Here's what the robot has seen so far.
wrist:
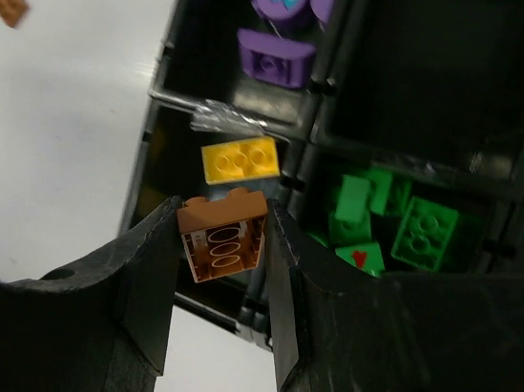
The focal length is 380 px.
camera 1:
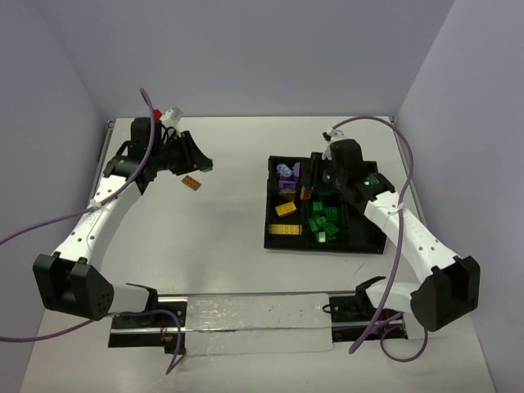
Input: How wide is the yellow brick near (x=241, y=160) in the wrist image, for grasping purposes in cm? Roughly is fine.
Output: 3
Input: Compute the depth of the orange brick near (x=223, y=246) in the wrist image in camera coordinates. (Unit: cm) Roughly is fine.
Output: 15
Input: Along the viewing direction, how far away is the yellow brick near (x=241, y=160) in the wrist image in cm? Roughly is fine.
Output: 31
